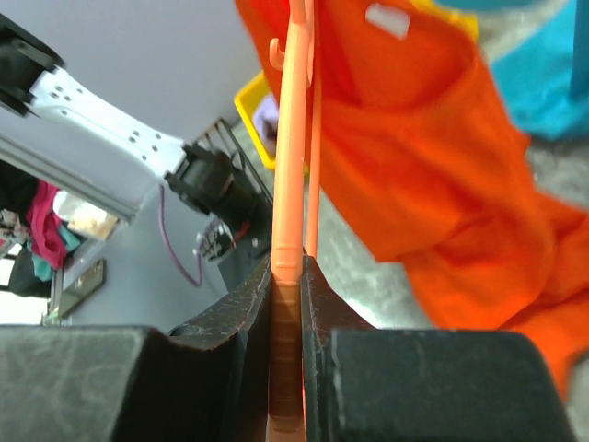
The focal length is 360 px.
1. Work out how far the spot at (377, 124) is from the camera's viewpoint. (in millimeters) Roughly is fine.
about 226 millimetres
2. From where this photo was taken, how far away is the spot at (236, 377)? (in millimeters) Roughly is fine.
about 64 millimetres
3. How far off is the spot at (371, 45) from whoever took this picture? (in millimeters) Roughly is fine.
about 193 millimetres
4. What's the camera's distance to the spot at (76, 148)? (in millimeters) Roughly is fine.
about 698 millimetres
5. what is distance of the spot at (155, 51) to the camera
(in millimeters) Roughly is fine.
about 668 millimetres
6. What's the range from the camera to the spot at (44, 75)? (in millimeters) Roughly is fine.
about 441 millimetres
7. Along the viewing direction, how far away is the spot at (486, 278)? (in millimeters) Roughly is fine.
about 284 millimetres
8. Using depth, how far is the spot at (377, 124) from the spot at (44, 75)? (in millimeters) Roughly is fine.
about 440 millimetres
